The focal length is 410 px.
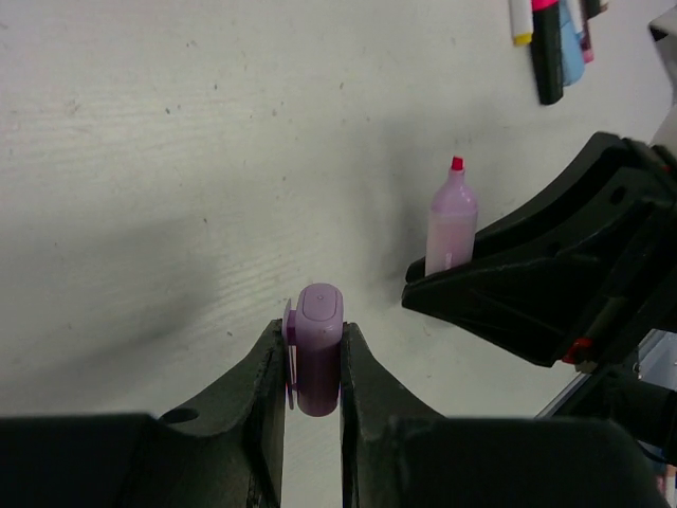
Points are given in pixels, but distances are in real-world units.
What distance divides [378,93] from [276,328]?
160 millimetres

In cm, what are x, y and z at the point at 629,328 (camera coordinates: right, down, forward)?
(12.4, 3.1, 17.7)

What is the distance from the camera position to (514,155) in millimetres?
324

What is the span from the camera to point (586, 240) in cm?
16.7

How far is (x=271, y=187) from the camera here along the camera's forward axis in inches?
7.83

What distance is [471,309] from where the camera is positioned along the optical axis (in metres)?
0.213

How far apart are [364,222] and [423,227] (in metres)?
0.050

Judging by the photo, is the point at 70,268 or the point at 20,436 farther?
the point at 70,268

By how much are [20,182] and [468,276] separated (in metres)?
0.186

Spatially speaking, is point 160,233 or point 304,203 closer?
point 160,233

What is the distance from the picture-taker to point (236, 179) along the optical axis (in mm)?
188

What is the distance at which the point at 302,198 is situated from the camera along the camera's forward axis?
0.689ft

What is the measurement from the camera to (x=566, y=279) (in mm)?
184

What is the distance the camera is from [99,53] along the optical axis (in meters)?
0.151

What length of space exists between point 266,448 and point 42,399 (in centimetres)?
11.4

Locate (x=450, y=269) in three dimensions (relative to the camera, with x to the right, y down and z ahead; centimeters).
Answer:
(5.4, 0.6, 21.1)

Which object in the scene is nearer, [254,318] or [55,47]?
[55,47]

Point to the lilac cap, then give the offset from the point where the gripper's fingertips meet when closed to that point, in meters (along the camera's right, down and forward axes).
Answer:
(318,319), offset (0.001, -0.007, -0.032)
